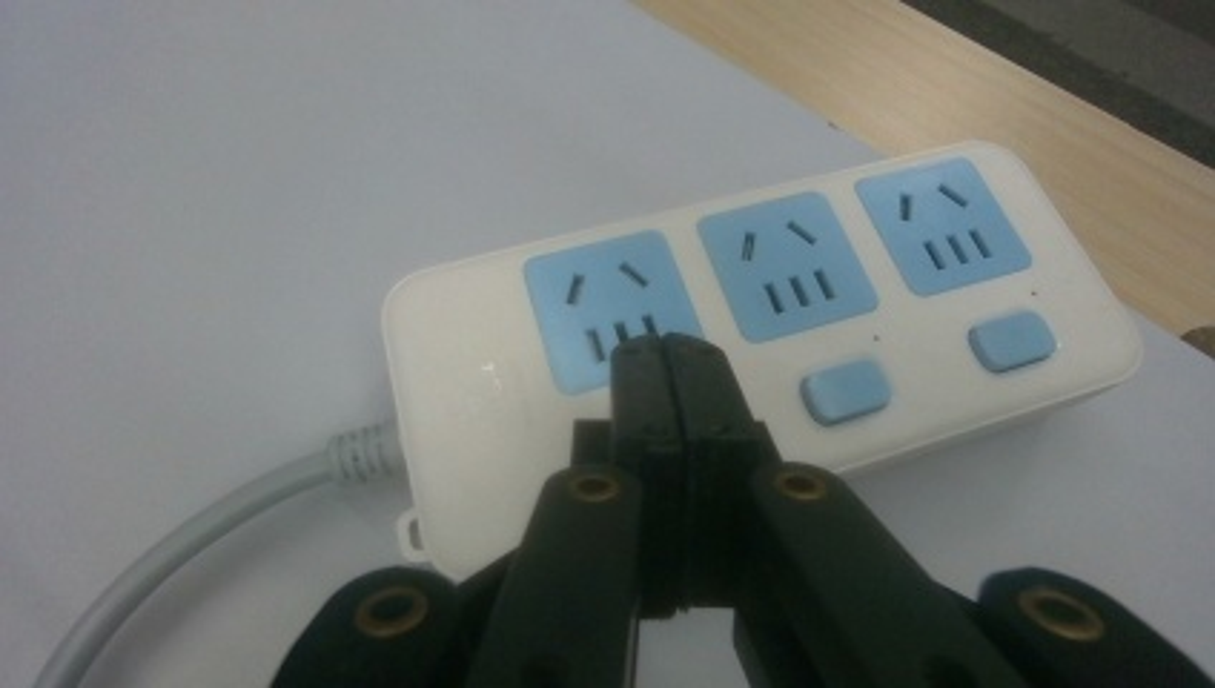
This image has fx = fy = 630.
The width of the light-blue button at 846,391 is 0.011m.
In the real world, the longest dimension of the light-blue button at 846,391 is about 0.019m.
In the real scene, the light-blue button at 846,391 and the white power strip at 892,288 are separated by 0.030m, point to point.
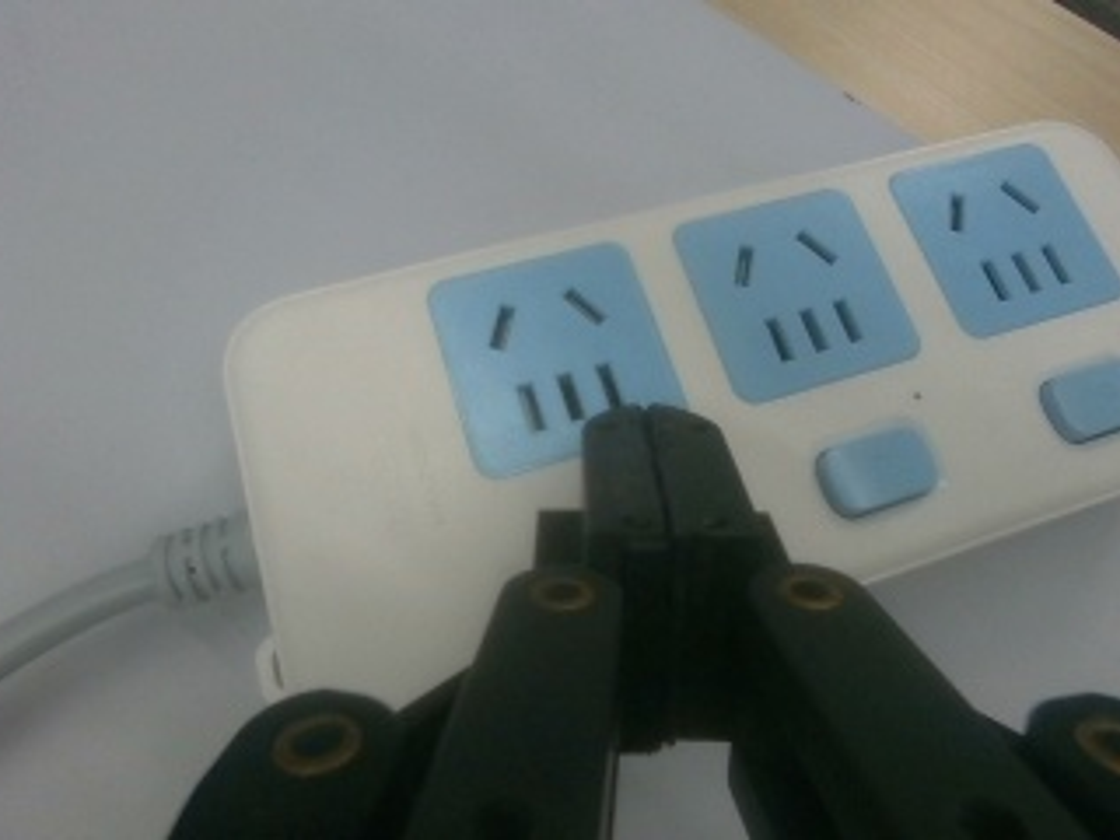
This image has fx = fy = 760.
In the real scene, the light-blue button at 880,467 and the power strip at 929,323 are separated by 0.029m, point to point.
